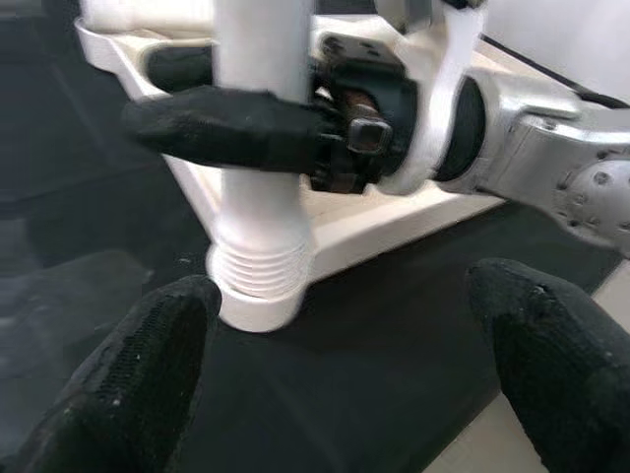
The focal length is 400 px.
Of the two, the spot at pixel (x=494, y=243) and the spot at pixel (x=134, y=356), the farther is the spot at pixel (x=494, y=243).
Of the two, the spot at pixel (x=390, y=329) and the spot at pixel (x=373, y=409), the farther is the spot at pixel (x=390, y=329).
Of the two, the spot at pixel (x=38, y=271) and the spot at pixel (x=156, y=422), the farther is the spot at pixel (x=38, y=271).
Measured from the camera, the spot at pixel (x=273, y=393) is 23.6 centimetres away.
A straight line from the spot at pixel (x=156, y=422) to the spot at pixel (x=494, y=243) would be 34.6 centimetres long.
